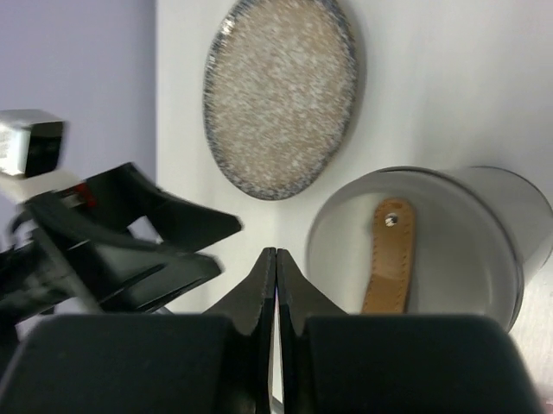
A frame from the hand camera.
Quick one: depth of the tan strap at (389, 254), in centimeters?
16.6 centimeters

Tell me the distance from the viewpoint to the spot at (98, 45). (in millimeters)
626 millimeters

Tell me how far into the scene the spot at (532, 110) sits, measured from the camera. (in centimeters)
25.5 centimeters

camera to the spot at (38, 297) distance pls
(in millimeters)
259 millimeters

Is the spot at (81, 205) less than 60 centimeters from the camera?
yep

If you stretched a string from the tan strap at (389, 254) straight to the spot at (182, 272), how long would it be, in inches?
5.2 inches

